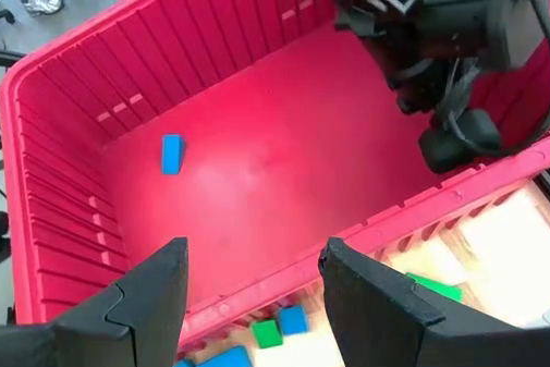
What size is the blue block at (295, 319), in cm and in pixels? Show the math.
Real span: about 3.3 cm
Edges: (279, 323), (306, 318)
Span in the image = sqrt((306 - 279)^2 + (323 - 318)^2) = 27 px
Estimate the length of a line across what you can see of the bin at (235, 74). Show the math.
Real span: about 50.4 cm
Edges: (5, 174), (534, 174)
Span in the image = 534 - 5 = 529 px
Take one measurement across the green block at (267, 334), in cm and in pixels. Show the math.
Real span: about 3.3 cm
Edges: (263, 321), (271, 347)
Span in the image = sqrt((271 - 263)^2 + (347 - 321)^2) = 27 px
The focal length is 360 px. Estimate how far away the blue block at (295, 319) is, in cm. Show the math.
Depth = focal length * real span / span in the image = 360 * 3.3 / 27 = 44.0 cm
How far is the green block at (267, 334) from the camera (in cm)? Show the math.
Depth = focal length * real span / span in the image = 360 * 3.3 / 27 = 44.0 cm
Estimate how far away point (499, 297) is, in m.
0.40
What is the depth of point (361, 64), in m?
0.56
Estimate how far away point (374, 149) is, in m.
0.50
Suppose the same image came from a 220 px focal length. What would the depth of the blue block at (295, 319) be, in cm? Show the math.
Depth = focal length * real span / span in the image = 220 * 3.3 / 27 = 26.9 cm
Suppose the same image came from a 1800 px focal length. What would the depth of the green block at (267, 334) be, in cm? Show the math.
Depth = focal length * real span / span in the image = 1800 * 3.3 / 27 = 220.0 cm
